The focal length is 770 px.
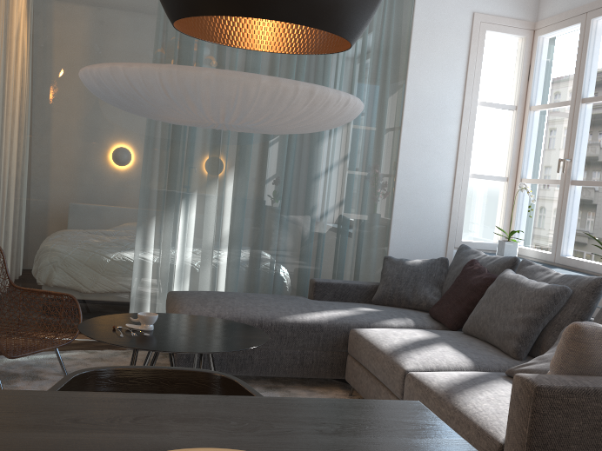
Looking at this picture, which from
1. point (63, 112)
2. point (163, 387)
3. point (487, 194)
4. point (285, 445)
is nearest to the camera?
point (285, 445)

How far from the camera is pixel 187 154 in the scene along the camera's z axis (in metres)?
5.25

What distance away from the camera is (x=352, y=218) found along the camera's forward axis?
18.1ft

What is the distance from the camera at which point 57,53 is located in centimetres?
504

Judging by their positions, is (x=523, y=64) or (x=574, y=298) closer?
(x=574, y=298)

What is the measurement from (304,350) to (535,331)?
1.30 m

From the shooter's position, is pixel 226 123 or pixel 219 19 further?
pixel 226 123

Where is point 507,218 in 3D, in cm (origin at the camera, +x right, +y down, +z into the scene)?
(156, -5, 575)

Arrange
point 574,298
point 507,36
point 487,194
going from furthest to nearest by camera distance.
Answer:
point 507,36 → point 487,194 → point 574,298

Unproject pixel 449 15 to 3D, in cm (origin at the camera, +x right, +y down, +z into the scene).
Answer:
(106, -150, 555)

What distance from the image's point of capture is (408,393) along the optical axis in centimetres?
333

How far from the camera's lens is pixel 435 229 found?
565 cm

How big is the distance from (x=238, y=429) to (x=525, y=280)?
281 centimetres

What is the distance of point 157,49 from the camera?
5165 millimetres

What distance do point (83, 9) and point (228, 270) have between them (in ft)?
6.34

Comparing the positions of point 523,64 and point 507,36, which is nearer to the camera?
point 523,64

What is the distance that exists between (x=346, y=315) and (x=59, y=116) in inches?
89.2

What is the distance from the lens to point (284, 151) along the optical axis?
5.38 metres

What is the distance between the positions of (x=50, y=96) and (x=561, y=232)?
3.44 m

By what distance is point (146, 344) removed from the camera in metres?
3.17

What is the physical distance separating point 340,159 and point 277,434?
4019mm

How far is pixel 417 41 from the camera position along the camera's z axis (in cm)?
552

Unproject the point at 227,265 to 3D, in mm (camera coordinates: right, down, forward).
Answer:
(-508, 280, 5360)
